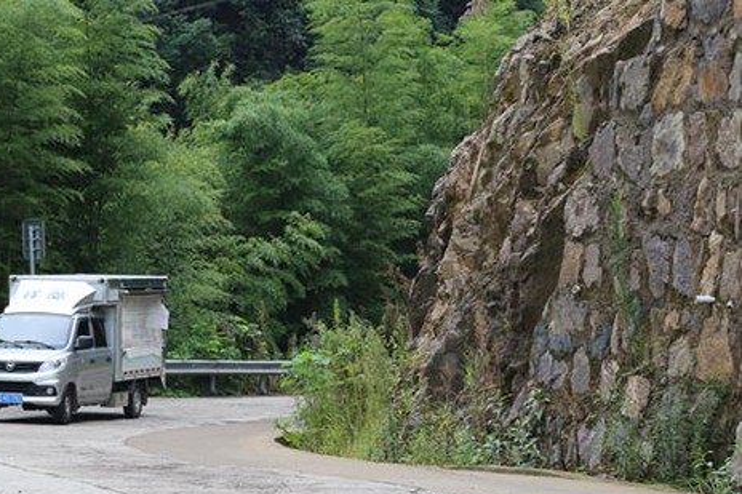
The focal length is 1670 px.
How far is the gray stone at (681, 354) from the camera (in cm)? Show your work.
Opposite edges: (683, 336), (681, 375)
True size ≈ 34.4 cm
Size in pixels = √((683 - 681)² + (375 - 336)²) = 39 px
Depth = focal length · true size / size in pixels = 1670 · 34.4 / 39 = 1473.0 cm
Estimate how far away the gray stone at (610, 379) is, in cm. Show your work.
Opposite edges: (609, 358), (604, 400)
True size ≈ 39.8 cm
Size in pixels = √((609 - 604)² + (400 - 358)²) = 42 px
Depth = focal length · true size / size in pixels = 1670 · 39.8 / 42 = 1582.5 cm
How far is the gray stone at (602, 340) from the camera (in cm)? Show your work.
Opposite edges: (607, 322), (597, 358)
True size ≈ 36.2 cm
Size in pixels = √((607 - 597)² + (358 - 322)²) = 37 px
Depth = focal length · true size / size in pixels = 1670 · 36.2 / 37 = 1633.9 cm
